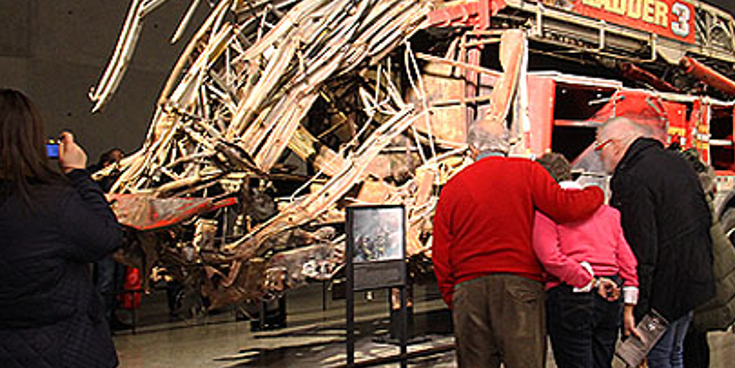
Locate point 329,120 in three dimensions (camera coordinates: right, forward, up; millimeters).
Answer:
(-330, 8228, 554)

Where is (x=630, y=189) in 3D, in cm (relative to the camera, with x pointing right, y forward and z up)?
(123, 432, -3)

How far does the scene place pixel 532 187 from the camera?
3908mm

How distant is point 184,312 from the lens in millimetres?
10183

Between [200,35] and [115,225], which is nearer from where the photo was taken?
[115,225]

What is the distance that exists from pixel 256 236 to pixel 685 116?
4.53m

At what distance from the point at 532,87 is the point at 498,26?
2.15 feet

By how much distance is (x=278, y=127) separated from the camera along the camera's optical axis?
6789 millimetres

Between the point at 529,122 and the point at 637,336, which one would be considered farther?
the point at 529,122

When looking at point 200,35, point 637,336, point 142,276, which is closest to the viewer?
point 637,336

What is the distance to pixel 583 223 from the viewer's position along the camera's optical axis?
3.97 metres

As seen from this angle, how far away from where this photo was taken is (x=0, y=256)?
2.84 m

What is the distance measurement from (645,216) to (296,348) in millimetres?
4414

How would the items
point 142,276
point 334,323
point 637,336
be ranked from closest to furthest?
1. point 637,336
2. point 142,276
3. point 334,323

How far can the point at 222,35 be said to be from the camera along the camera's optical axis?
7429mm

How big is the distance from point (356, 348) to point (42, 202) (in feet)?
17.4

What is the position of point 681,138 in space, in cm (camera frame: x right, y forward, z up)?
(294, 862, 43)

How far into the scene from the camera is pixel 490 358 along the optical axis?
155 inches

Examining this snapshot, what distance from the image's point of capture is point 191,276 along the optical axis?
6710 millimetres

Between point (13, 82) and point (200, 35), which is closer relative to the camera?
point (200, 35)

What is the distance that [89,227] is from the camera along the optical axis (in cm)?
294

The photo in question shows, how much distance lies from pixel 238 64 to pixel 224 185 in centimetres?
96

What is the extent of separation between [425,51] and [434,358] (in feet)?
8.37
